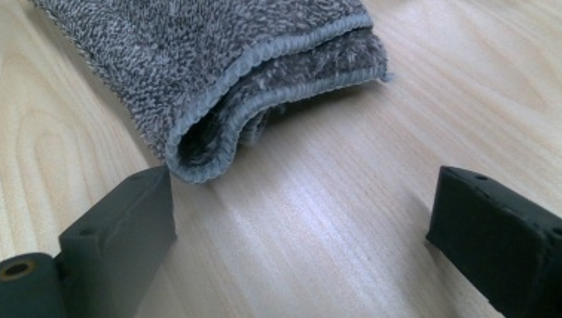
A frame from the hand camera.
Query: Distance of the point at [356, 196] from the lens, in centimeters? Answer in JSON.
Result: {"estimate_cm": 11.0}
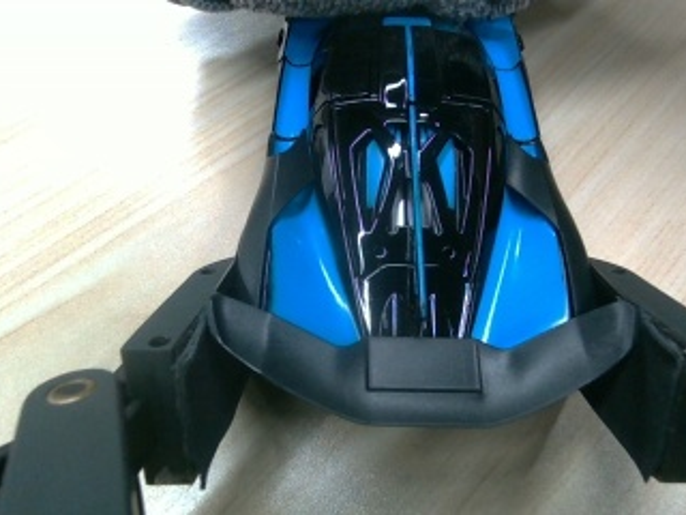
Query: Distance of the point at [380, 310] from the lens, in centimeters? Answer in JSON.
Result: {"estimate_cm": 7.3}
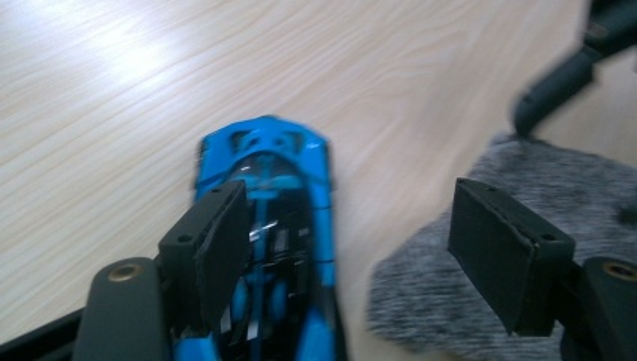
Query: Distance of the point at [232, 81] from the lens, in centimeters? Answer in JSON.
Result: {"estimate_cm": 22.0}
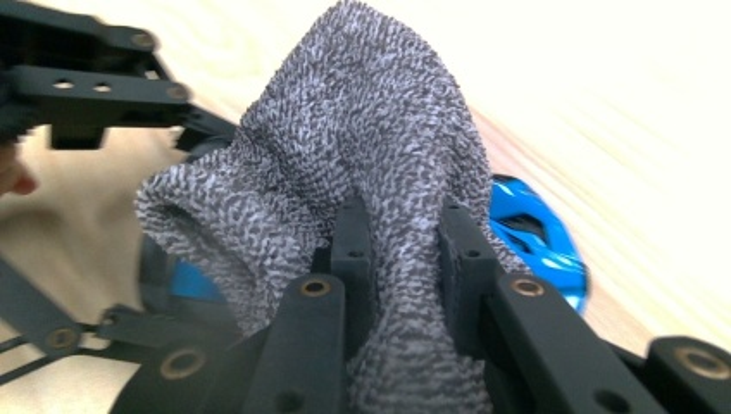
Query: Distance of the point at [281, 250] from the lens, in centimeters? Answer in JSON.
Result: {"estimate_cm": 8.3}
